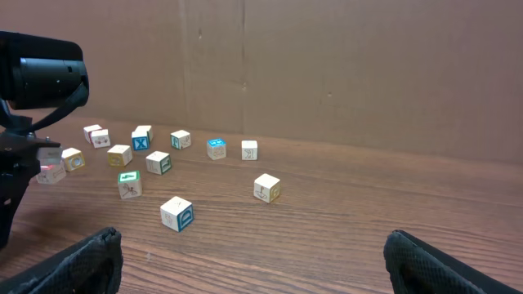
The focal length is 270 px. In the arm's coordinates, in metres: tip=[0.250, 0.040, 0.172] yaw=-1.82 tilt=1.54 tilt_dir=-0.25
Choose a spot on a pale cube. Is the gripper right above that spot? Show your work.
Pale cube: at (129, 182)
Where the gripper would land: below the picture
Offset right in the picture ≈ -0.193 m
Offset up in the picture ≈ 0.264 m
Picture right, in the arm's axes = (cos(yaw), sin(yaw)) = (cos(-1.82), sin(-1.82)) = (-0.247, -0.969)
Picture up, in the arm's axes = (-sin(yaw), cos(yaw)) = (0.969, -0.247)
Move = offset right × picture right + offset up × picture up = -0.193 × (-0.247, -0.969) + 0.264 × (0.969, -0.247) = (0.303, 0.122) m
Target = tip + move = (0.250, 0.040) + (0.303, 0.122) = (0.553, 0.162) m
Distance to move = √(0.303² + 0.122²) = 0.327 m
Lined up (within 0.02 m)? 0.327 ≥ 0.02, so no
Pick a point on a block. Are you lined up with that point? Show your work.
Block: at (176, 211)
Where the gripper would land: below the picture
Offset right in the picture ≈ -0.102 m
Offset up in the picture ≈ 0.198 m
Picture right, in the arm's axes = (cos(yaw), sin(yaw)) = (cos(-1.82), sin(-1.82)) = (-0.247, -0.969)
Picture up, in the arm's axes = (-sin(yaw), cos(yaw)) = (0.969, -0.247)
Move = offset right × picture right + offset up × picture up = -0.102 × (-0.247, -0.969) + 0.198 × (0.969, -0.247) = (0.217, 0.050) m
Target = tip + move = (0.250, 0.040) + (0.217, 0.050) = (0.467, 0.090) m
Distance to move = √(0.217² + 0.050²) = 0.223 m
Lined up (within 0.02 m)? 0.223 ≥ 0.02, so no
